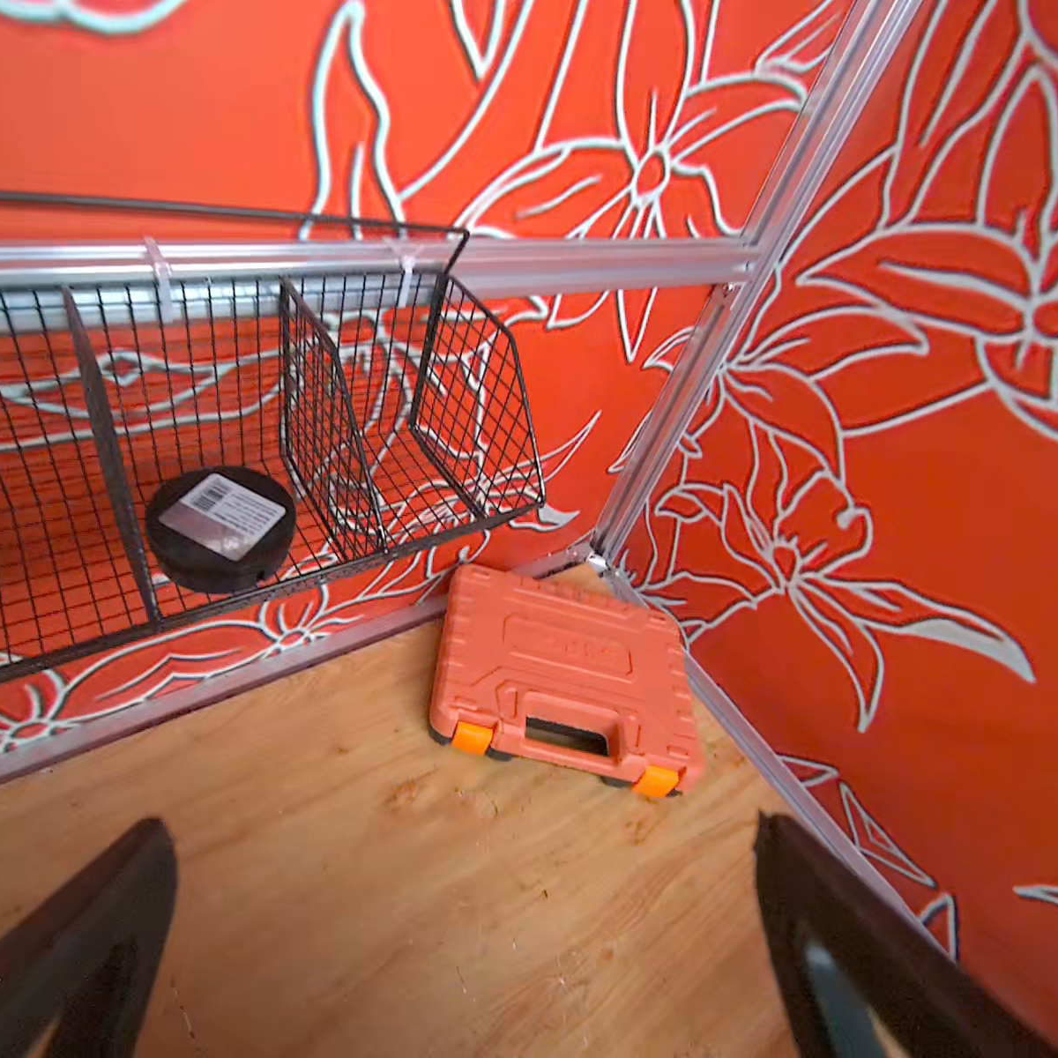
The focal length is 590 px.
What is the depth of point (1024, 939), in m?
0.546
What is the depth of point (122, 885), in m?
0.082
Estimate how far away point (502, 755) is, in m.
0.581
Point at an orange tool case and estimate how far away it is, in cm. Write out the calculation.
Location: (562, 685)
Edges: (440, 651), (693, 712)
Apparent span = sqrt((693 - 440)**2 + (712 - 651)**2) = 260 px
Physical span ~ 26.6 cm
Depth = focal length * physical span / apparent span = 590 * 26.6 / 260 = 60.4 cm
